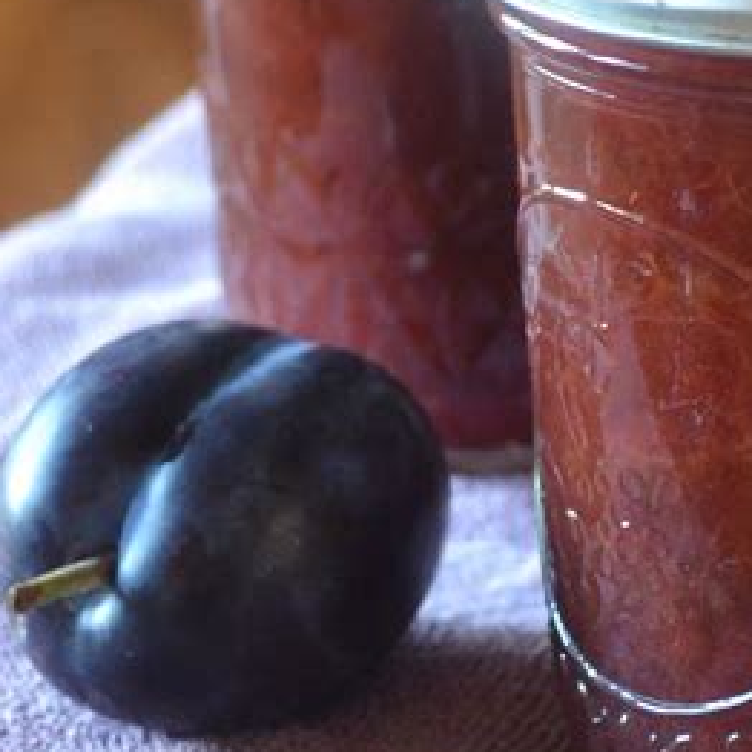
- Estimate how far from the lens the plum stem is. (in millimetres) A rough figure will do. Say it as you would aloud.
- Three hundred eighty-eight millimetres
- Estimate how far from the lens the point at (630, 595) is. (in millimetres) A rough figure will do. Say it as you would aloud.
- Three hundred seventy millimetres
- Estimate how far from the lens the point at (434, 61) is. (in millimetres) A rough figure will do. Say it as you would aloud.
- Four hundred thirty-six millimetres
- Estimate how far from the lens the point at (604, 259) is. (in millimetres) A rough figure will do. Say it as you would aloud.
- Three hundred fifty-nine millimetres
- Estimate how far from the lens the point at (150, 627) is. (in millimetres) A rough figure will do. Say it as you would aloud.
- Three hundred eighty-five millimetres
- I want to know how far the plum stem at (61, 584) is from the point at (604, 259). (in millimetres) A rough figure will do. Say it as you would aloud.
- Sixty-nine millimetres
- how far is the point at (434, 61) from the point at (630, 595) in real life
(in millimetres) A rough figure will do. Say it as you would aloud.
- Eighty-nine millimetres
